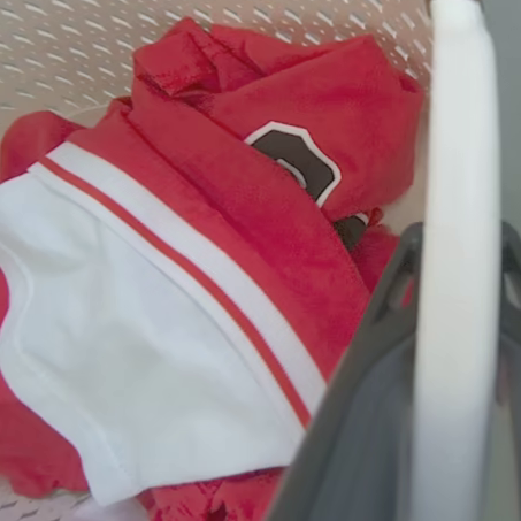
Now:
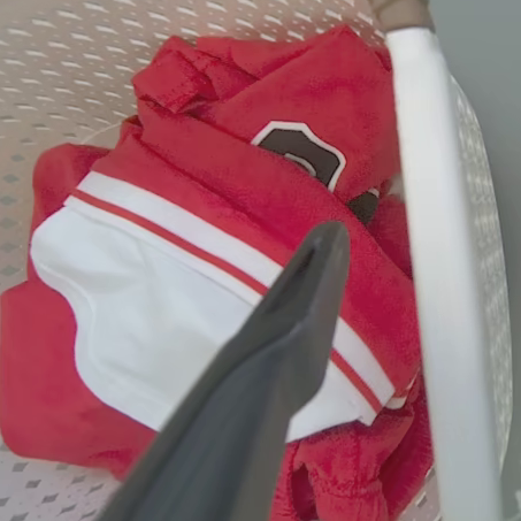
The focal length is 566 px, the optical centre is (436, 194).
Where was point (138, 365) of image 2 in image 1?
[64, 360]
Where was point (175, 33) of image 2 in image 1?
[188, 15]
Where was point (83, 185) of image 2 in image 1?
[53, 154]
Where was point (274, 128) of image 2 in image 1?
[272, 129]
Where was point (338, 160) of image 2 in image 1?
[333, 174]
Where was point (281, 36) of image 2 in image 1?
[297, 37]
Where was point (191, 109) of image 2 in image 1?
[189, 96]
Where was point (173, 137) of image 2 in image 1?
[162, 120]
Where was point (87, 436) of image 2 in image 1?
out of view
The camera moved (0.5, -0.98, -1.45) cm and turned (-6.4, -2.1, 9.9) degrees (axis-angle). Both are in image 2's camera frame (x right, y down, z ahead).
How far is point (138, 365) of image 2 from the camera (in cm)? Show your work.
Same point in image 1: (64, 360)
Lens distortion: too large to triangulate
Depth by eye ≈ 21.0 cm
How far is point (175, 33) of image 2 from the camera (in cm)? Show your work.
Same point in image 1: (188, 15)
Lens distortion: small
Without the rotation = (188, 15) rotated by (6.4, 2.1, -9.9) degrees = (170, -8)
Disparity in y = -8 - 33 = -41 px
Pixels from centre = -8 - 194 = -202 px
Depth = (focal length · move down - pixels from centre · move ahead) / disparity = (566 · (-0.98) - (-202) · (-1.45)) / (-41) = (-554.68 - 292.9) / (-41) = -847.58 / (-41) = 20.7 cm
